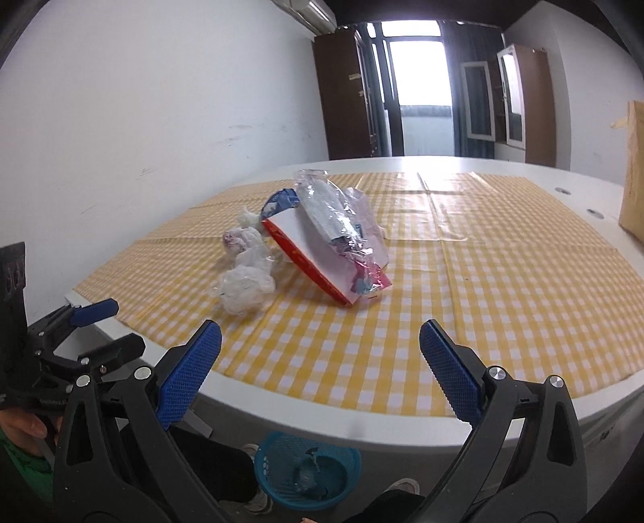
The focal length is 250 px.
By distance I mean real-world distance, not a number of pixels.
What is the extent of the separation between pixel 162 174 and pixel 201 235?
434 mm

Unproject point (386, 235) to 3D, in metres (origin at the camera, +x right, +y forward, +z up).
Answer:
(0.104, 0.394, 0.037)

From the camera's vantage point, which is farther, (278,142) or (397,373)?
(278,142)

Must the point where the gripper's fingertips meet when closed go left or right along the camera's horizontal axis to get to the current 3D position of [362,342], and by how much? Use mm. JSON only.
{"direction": "right", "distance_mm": 36}

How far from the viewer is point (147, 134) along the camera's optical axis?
0.623 meters

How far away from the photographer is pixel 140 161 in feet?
2.042

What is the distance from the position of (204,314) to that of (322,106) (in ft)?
8.909

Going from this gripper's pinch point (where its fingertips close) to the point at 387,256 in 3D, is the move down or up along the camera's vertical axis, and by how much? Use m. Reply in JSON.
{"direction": "up", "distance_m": 0.038}

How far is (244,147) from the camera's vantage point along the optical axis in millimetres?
1206

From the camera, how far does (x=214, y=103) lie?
90.9cm

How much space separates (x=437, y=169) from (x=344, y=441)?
87.9cm

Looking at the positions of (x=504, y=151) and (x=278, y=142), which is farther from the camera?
(x=504, y=151)

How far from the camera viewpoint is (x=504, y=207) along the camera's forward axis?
0.451 metres

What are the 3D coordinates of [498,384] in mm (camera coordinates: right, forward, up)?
(60, 60, -43)

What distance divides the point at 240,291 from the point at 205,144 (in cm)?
95.7

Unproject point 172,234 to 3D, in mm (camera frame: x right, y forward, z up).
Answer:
(-403, 575, 62)

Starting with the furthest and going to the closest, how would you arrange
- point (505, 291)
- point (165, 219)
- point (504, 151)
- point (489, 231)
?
point (504, 151)
point (165, 219)
point (489, 231)
point (505, 291)

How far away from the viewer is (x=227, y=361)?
21.6 centimetres

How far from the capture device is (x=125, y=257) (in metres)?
0.499

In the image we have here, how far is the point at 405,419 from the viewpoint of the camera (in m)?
0.146

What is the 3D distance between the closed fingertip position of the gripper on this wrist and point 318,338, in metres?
0.113

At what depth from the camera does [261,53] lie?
1.157 m

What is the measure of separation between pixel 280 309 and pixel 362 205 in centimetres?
16.4

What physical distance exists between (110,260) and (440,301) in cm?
78.3

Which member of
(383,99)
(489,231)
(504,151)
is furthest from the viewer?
(383,99)

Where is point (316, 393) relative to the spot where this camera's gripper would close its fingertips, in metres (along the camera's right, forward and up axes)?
(-0.006, 0.050, -0.073)

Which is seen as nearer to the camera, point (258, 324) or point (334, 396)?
point (334, 396)
